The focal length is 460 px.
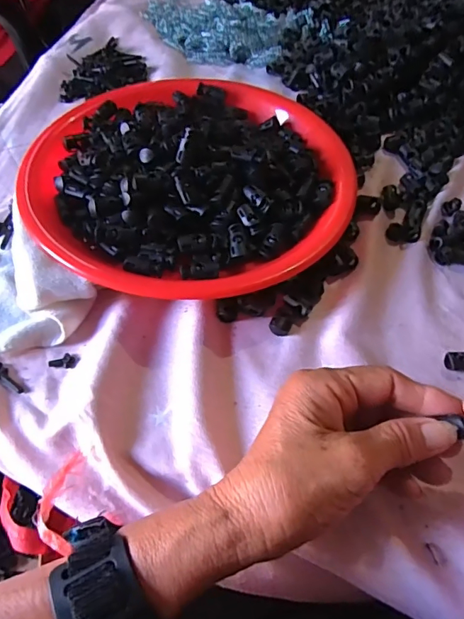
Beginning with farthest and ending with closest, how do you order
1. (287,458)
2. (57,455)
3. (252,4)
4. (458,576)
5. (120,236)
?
(252,4) > (120,236) > (57,455) > (458,576) > (287,458)

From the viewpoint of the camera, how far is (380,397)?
24.5 cm

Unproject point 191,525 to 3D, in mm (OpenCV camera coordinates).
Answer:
(-18, 96, 205)

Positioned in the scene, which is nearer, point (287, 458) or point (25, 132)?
point (287, 458)

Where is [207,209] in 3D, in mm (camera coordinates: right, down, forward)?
(-18, -74, 339)

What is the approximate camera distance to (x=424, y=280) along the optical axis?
35.4cm

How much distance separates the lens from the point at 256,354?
1.039 feet

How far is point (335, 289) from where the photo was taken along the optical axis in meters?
0.346

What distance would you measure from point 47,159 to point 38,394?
0.643 feet

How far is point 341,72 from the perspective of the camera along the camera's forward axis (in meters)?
0.437

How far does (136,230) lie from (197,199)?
50 millimetres

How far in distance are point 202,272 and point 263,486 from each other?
15.8 cm

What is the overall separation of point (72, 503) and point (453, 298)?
0.300 metres

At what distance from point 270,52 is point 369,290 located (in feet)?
1.013

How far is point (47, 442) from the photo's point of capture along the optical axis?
28.1 cm

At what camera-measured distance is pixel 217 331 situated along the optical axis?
0.320 m

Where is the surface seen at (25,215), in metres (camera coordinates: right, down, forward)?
(-0.151, -0.068, 0.328)

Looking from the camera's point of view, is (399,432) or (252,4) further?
(252,4)

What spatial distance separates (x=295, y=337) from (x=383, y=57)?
0.987ft

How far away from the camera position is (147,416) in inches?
11.49

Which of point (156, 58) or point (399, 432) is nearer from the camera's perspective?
point (399, 432)

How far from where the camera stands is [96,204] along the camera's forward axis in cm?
33.8

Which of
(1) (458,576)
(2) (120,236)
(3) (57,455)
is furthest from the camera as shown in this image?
(2) (120,236)
